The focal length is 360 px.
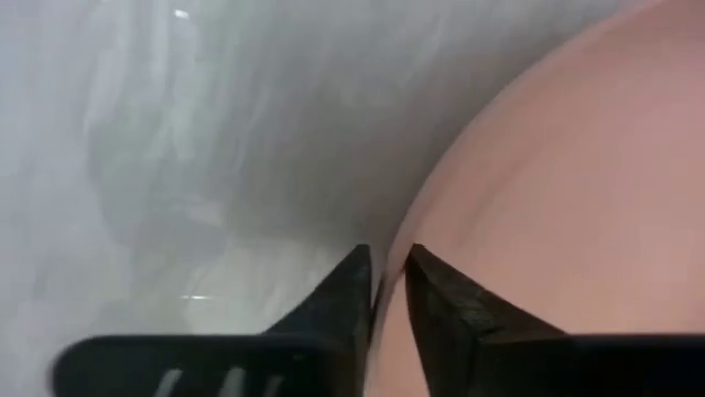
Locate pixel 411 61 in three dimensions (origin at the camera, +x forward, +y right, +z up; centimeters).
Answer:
(10.0, 1.6, 4.0)

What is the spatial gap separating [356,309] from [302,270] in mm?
53

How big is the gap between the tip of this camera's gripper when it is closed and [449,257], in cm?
2.0

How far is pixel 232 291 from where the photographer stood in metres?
0.114

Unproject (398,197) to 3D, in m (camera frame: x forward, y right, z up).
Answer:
(0.115, 0.014, 0.002)

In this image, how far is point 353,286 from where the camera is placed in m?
0.077

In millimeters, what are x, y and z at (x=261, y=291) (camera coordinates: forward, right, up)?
(116, -31, -29)

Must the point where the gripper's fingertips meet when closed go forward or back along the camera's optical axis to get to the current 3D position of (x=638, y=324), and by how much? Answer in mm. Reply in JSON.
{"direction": "forward", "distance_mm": 29}

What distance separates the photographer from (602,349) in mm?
35

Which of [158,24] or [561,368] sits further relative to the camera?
[158,24]

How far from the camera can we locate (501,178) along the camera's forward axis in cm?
10.7

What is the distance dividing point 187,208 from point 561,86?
0.112 m

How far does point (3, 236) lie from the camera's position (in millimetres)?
91

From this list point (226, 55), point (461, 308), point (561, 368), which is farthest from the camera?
point (226, 55)

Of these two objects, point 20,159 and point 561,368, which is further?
point 20,159

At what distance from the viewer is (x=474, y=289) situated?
0.245ft

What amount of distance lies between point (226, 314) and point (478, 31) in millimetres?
116

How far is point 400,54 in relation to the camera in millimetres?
98

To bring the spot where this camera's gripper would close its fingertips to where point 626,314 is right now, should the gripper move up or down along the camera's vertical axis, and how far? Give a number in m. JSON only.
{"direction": "down", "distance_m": 0.024}

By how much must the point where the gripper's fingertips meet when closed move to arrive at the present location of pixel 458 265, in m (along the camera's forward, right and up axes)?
(0.004, 0.023, -0.001)

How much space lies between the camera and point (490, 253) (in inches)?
4.51

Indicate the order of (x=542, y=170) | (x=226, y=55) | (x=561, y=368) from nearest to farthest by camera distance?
(x=561, y=368) → (x=226, y=55) → (x=542, y=170)

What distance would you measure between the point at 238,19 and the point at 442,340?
0.087m

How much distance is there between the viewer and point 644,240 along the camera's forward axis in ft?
0.412

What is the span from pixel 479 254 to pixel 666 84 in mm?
76

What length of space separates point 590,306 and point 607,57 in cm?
8.6

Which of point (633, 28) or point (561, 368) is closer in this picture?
point (561, 368)
